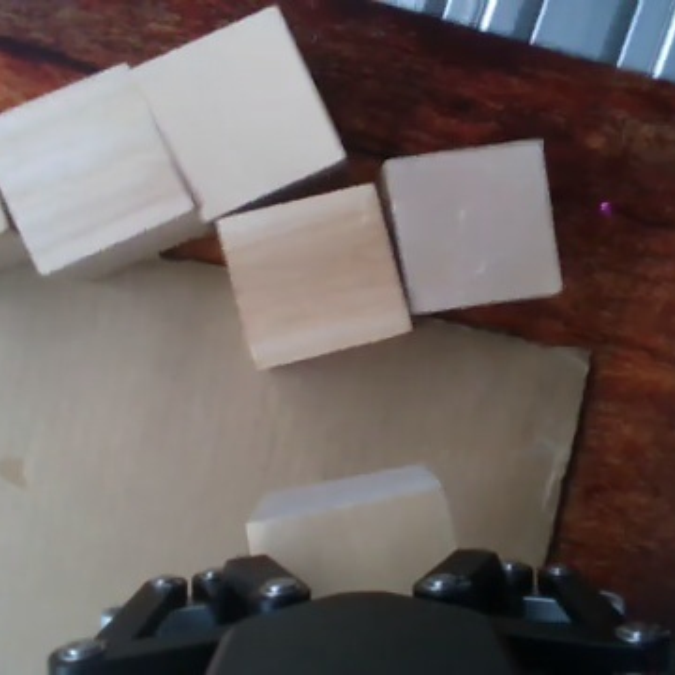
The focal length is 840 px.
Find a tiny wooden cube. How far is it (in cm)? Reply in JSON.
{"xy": [306, 246], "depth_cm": 31.5}
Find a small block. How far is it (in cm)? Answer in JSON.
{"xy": [469, 195], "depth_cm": 31.9}
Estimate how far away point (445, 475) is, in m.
0.38
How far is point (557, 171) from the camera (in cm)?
38.0
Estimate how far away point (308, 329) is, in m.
0.32
